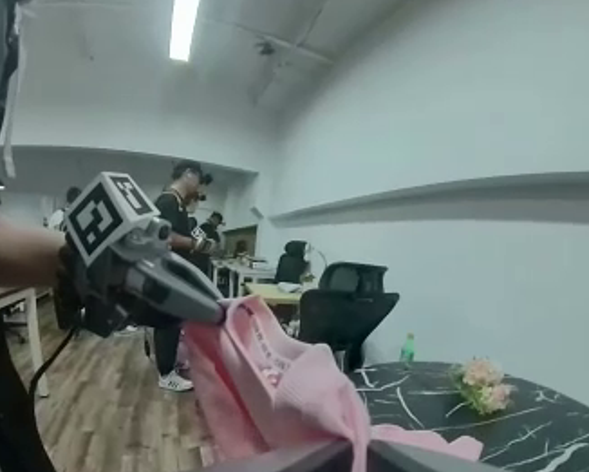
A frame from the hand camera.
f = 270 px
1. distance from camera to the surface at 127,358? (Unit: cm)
220.4 centimetres
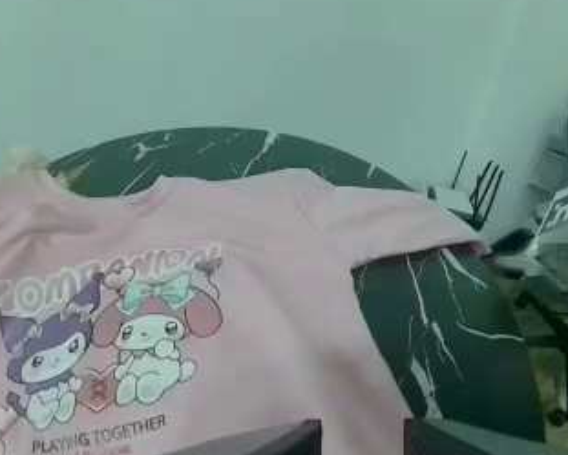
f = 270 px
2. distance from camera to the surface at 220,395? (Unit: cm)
14.6 centimetres
